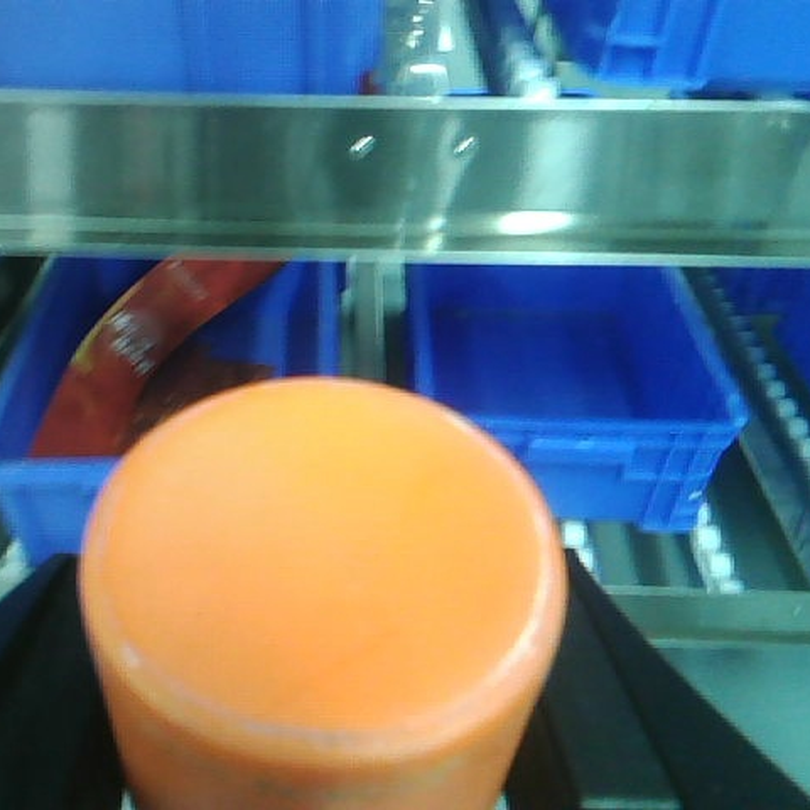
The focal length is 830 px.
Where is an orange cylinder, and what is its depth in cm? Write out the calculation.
Pixel: (321, 574)
Edge pixels: (80, 593), (566, 593)
Apparent span = 566 - 80 = 486 px
Real span ~ 4.8 cm
Depth = focal length * real span / apparent span = 830 * 4.8 / 486 = 8.2 cm
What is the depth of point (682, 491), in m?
0.880
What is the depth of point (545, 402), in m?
1.084
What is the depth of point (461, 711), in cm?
7.1
